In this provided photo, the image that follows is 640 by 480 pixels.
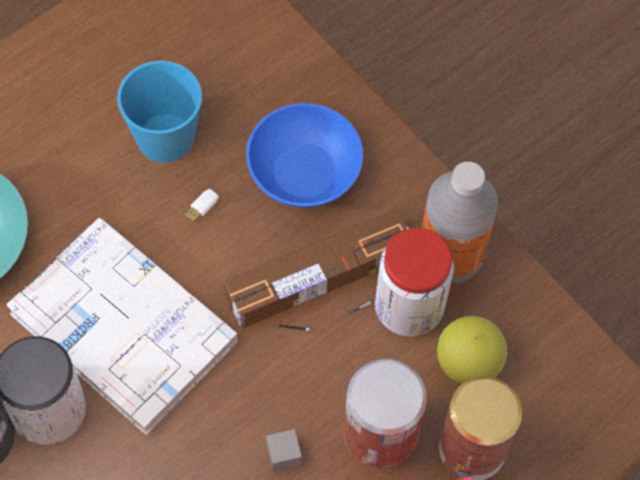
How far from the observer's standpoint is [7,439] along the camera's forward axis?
148.1cm

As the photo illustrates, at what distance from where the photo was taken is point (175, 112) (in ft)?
5.447

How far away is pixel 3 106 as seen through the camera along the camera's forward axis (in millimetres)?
1671

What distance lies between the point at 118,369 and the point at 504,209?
1.112 meters

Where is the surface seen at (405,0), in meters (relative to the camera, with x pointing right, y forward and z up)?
(0.149, 2.665, 0.417)

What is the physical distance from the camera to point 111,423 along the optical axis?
4.980 feet

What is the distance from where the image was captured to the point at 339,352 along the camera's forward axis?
155.5 centimetres

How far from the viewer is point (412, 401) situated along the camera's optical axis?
1418 mm

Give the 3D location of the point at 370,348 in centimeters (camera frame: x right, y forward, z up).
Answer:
(5.1, 155.8, -11.0)

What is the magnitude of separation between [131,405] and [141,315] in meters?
0.096

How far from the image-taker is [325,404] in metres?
1.531

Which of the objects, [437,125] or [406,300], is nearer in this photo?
[406,300]

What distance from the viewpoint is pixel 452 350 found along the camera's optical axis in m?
1.499

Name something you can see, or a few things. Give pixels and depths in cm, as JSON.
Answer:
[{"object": "jar", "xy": [414, 281], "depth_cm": 145.9}, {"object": "book", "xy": [124, 324], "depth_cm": 153.7}]

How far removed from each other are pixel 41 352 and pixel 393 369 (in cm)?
32.9

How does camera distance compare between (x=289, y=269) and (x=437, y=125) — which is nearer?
(x=289, y=269)

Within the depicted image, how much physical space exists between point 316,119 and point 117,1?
0.918ft

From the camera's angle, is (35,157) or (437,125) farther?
(437,125)
